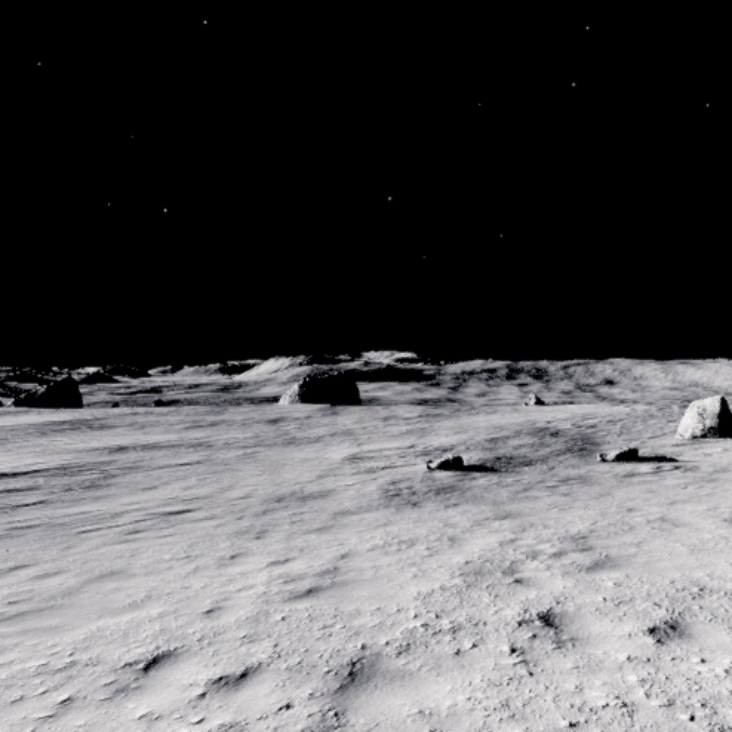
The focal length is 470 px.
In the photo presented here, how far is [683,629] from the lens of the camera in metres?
4.87

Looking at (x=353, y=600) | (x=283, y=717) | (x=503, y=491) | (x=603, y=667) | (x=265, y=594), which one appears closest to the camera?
(x=283, y=717)

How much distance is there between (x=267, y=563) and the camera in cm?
857

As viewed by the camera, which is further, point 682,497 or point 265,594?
point 682,497

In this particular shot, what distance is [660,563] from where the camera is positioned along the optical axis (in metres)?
6.97

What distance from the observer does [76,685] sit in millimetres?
4631

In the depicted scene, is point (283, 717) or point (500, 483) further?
point (500, 483)

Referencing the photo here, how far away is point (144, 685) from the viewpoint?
4.55m

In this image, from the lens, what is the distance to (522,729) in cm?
350

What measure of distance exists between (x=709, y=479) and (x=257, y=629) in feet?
46.6

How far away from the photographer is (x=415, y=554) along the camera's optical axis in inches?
330

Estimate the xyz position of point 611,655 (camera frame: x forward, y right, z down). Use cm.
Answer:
(445, 212, 252)

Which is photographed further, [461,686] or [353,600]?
[353,600]

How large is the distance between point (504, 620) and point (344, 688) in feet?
6.66

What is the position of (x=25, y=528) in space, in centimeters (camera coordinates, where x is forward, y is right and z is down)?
(1198, -878, 419)

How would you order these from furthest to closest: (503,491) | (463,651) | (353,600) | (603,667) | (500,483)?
1. (500,483)
2. (503,491)
3. (353,600)
4. (463,651)
5. (603,667)

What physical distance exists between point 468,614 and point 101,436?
1544 inches

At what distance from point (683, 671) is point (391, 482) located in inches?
524

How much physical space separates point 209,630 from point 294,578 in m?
1.98

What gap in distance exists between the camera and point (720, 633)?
4720 mm

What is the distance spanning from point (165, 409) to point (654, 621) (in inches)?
2635

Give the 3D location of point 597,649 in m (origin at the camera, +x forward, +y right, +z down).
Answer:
(4.58, 2.07, 2.55)

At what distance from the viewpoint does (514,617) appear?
5.48 m
